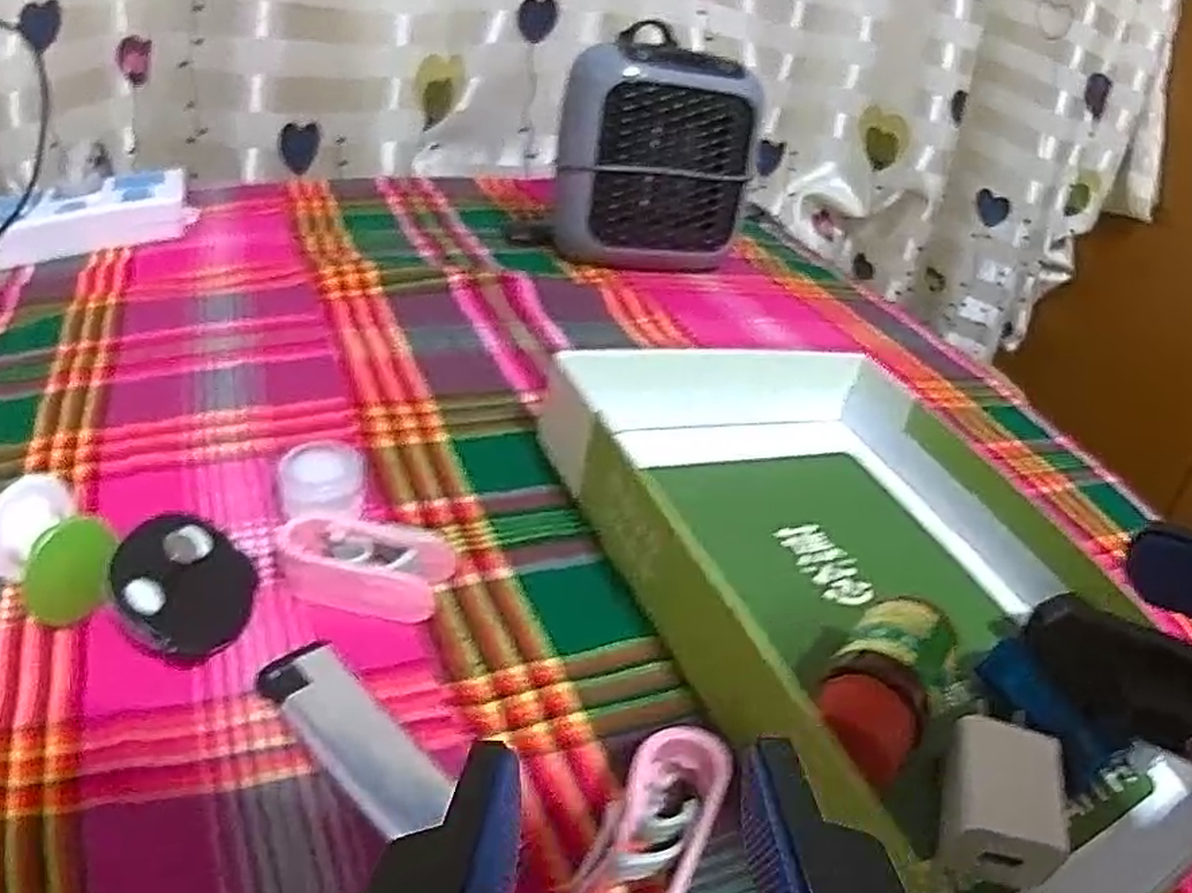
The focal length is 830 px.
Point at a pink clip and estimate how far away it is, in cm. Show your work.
Pixel: (332, 560)
Edge pixels: (353, 611), (372, 523)
Size in pixels = sqrt((372 - 353)^2 + (611 - 523)^2) = 90 px
True size: about 2.5 cm
Distance from the camera = focal length * true size / size in pixels = 830 * 2.5 / 90 = 23.1 cm
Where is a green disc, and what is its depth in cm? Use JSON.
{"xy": [62, 585], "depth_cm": 18.3}
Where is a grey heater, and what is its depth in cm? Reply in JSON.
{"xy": [661, 123], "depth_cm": 40.9}
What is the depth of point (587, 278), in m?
0.445
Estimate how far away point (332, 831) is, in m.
0.172
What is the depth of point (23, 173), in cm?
50.0
